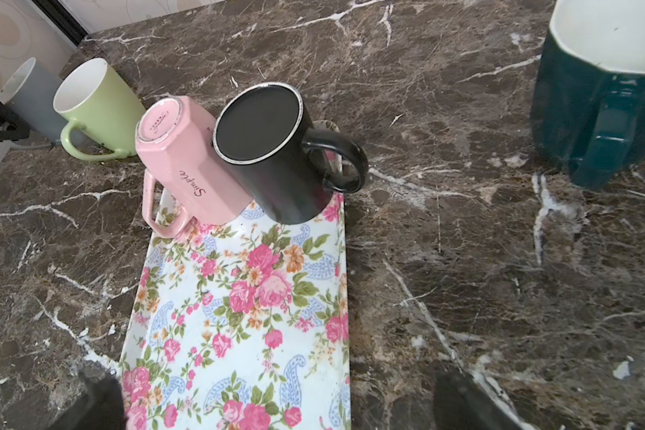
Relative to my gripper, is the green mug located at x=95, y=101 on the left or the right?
Left.
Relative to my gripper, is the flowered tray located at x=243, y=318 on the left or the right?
Left.
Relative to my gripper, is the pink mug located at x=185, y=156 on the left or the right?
Left.
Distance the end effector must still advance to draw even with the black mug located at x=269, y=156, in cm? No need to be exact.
18cm.
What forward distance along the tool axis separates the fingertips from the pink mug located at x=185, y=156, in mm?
216mm.
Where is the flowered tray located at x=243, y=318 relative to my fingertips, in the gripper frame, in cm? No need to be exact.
3cm to the left / 14cm down / 16cm forward.
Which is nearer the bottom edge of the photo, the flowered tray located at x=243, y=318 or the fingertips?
The fingertips.
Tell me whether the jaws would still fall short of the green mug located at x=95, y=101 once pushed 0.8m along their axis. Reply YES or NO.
NO.
